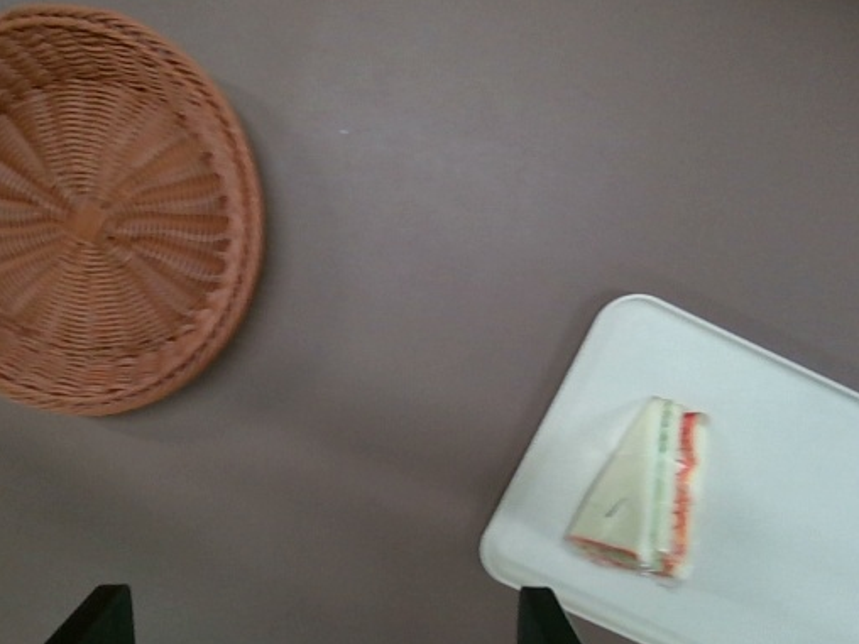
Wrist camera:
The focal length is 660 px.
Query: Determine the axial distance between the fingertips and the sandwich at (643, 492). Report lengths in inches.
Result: 14 inches
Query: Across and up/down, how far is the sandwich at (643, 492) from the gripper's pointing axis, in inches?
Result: 9 inches to the right, then 4 inches down
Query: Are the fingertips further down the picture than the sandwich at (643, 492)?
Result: yes
